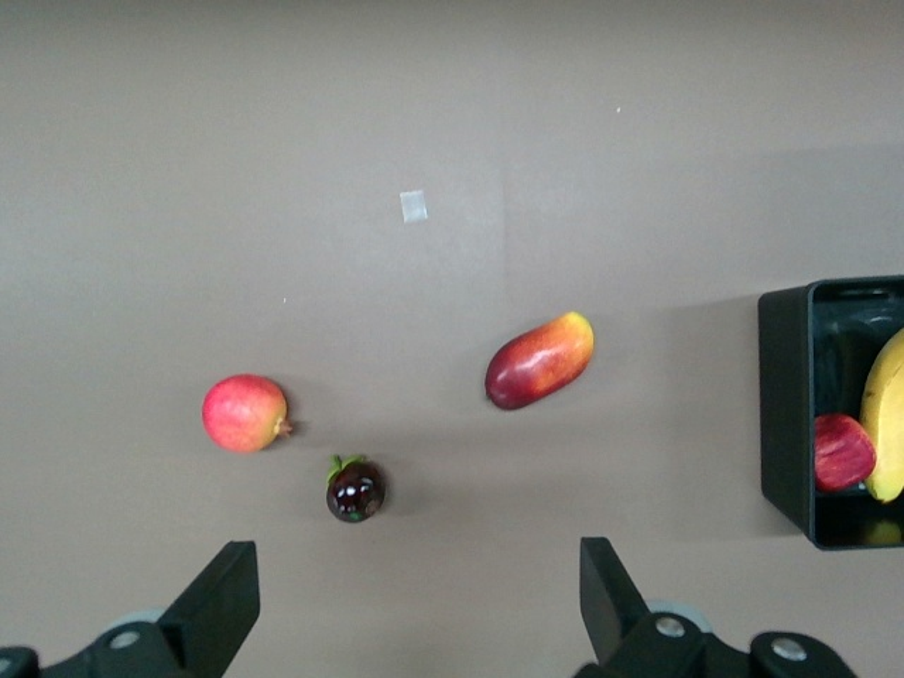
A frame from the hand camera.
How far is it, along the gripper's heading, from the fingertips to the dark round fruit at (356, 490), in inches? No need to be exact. 14
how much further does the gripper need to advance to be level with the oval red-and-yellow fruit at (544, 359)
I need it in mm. 354
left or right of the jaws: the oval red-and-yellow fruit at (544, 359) right
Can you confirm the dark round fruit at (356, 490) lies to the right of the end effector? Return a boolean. False
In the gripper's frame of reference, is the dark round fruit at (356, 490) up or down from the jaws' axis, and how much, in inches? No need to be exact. down: 4
